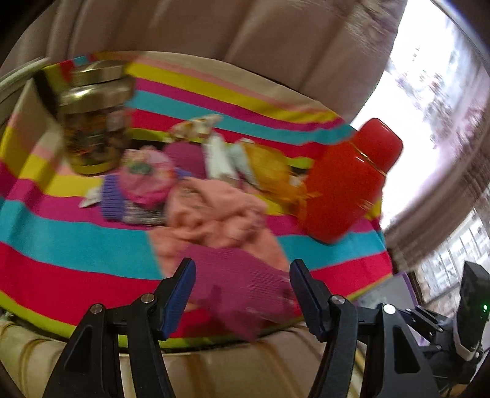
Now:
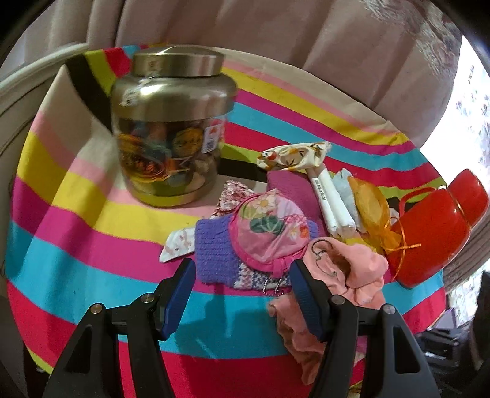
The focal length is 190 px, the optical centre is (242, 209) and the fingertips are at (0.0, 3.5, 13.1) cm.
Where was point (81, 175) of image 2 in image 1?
[39, 156]
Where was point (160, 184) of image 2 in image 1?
[88, 157]
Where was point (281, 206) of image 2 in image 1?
[152, 156]
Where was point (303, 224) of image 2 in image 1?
[171, 169]
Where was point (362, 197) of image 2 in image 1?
[256, 157]
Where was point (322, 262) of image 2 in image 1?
[192, 199]
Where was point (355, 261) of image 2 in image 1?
[208, 192]
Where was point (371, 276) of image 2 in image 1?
[228, 206]
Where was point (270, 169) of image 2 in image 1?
[172, 143]
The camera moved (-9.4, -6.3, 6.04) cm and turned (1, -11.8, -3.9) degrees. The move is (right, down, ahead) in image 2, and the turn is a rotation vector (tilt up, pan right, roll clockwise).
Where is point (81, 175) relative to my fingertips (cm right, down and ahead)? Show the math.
In image 1: (39, 156)
Lens distortion: too large to triangulate
Depth ≈ 16.1 cm
Right of the camera ≈ -19.0 cm
Down from the camera ≈ -4.1 cm
From the fingertips = (right, down, depth) − fingertips = (-19.0, -4.1, 16.1) − (0.0, 3.5, 13.1) = (-19.0, -7.6, 3.0) cm
Is that point where the fingertips would close? no
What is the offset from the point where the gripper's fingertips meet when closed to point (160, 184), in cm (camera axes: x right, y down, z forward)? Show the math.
In image 1: (88, 157)
Lens distortion: too large to triangulate
Depth ≈ 18.5 cm
Right of the camera ≈ -8.5 cm
Down from the camera ≈ -2.6 cm
From the fingertips = (right, down, depth) − fingertips = (-8.5, -2.6, 18.5) − (0.0, 3.5, 13.1) = (-8.5, -6.1, 5.4) cm
Is that point where the fingertips would close? no
